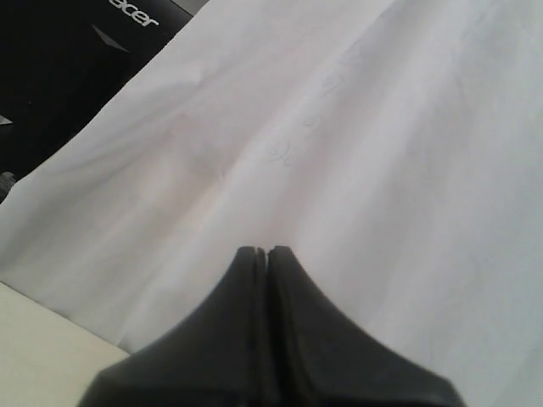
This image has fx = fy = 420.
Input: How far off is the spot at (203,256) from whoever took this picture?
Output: 67.8 centimeters
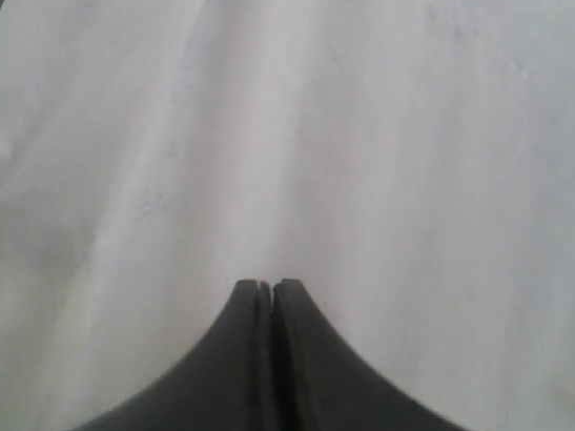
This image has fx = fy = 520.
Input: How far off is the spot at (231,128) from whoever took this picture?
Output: 68.4 centimeters
